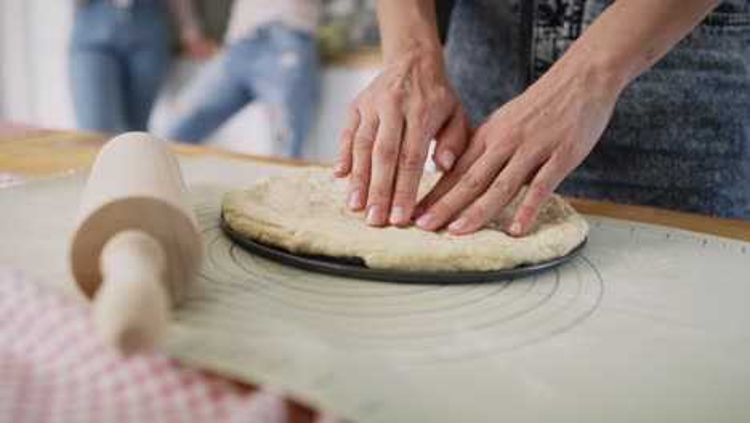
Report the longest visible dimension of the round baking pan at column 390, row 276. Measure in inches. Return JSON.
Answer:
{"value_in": 10.3}
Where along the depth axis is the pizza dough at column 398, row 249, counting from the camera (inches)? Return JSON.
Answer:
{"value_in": 31.5}
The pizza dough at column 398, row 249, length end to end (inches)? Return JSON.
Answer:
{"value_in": 10.9}
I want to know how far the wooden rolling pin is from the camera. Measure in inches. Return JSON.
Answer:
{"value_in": 26.7}
